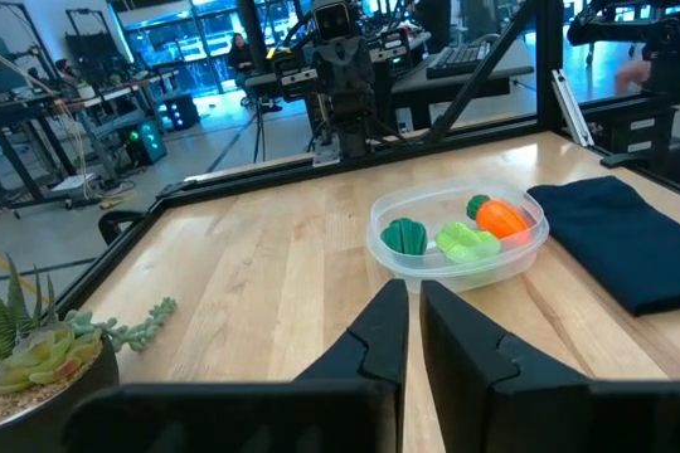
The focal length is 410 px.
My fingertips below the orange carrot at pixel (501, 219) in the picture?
Yes.

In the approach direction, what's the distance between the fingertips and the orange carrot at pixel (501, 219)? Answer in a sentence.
The orange carrot at pixel (501, 219) is 29.6 centimetres ahead.

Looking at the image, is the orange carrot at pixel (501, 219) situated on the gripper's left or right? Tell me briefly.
My answer: right.

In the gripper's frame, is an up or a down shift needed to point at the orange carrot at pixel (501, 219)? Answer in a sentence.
To aim directly at the orange carrot at pixel (501, 219), the end effector must shift, in its own frame, down.

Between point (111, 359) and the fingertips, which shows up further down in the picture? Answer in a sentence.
In the picture, point (111, 359) appears further down.

